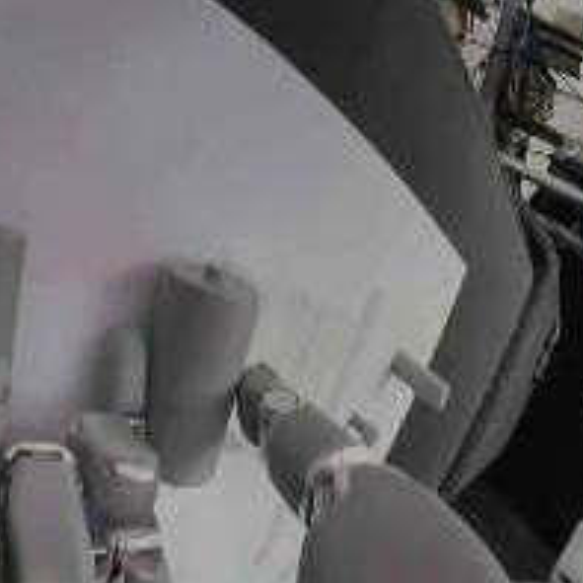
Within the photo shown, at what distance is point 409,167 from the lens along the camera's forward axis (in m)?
0.251

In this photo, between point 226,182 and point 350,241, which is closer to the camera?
point 226,182

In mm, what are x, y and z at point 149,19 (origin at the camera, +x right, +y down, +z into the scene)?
(-37, -68, 110)

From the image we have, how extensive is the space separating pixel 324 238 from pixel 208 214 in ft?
0.232

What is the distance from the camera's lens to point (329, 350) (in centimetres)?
23.3

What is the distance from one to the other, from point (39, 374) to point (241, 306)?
6.9 centimetres

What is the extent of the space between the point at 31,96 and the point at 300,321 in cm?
14.4

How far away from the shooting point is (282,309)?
190 millimetres

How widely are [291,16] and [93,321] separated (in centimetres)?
11.9

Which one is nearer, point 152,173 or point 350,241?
point 152,173

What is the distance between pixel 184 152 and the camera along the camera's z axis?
0.430 feet

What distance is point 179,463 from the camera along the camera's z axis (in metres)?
0.132

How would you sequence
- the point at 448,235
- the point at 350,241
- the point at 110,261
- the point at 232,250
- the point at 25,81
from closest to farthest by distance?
1. the point at 25,81
2. the point at 110,261
3. the point at 232,250
4. the point at 350,241
5. the point at 448,235

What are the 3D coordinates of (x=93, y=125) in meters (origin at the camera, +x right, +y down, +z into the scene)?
(-0.054, -0.042, 0.106)

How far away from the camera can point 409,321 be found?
30.8 centimetres

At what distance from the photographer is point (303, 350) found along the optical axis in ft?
0.692

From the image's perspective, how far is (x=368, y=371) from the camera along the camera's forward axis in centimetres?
27.1

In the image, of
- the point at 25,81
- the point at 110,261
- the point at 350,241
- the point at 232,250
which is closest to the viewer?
the point at 25,81

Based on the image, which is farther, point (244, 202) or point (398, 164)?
point (398, 164)

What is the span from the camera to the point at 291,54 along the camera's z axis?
0.517ft

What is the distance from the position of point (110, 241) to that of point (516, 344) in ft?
3.631

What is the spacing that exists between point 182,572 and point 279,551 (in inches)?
4.07

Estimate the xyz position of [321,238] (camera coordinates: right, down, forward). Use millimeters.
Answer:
(15, -21, 198)
